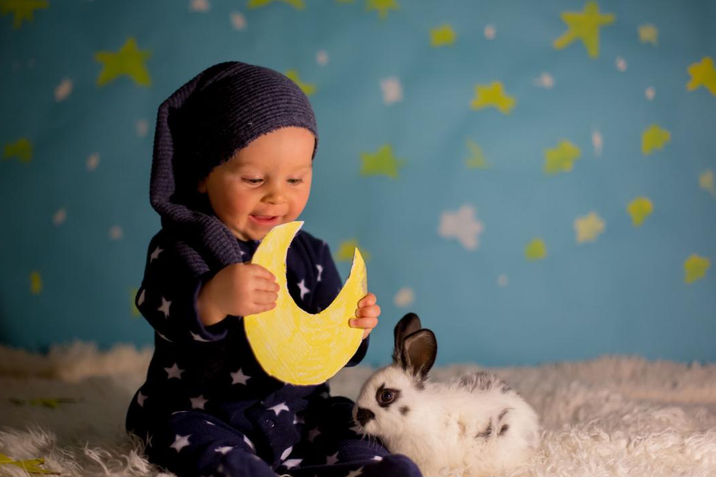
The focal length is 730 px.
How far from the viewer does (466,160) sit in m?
1.94

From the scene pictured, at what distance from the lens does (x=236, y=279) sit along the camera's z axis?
889mm

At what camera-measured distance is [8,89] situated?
1857mm

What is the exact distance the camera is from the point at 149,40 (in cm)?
185

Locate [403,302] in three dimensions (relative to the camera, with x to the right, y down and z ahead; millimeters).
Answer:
(122, 171, 1956)

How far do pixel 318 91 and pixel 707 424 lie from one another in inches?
46.2

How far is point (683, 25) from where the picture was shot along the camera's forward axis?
195cm

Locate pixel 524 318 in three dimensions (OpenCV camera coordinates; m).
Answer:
(0.46, 0.22, 1.99)

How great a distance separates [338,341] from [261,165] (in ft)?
0.88

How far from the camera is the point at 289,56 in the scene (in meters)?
1.87

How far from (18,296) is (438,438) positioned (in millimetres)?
1369

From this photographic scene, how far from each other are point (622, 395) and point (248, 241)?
0.84 metres

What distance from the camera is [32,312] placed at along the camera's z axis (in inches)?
75.3

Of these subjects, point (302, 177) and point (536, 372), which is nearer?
point (302, 177)

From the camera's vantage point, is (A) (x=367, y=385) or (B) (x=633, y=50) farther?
(B) (x=633, y=50)

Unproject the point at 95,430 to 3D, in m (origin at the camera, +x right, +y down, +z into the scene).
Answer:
(-0.46, 0.34, 1.26)

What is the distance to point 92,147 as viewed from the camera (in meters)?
1.87

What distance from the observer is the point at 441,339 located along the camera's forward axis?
1.98m

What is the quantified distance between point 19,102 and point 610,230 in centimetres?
159

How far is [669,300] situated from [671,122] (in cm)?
49

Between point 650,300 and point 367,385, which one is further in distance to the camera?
point 650,300
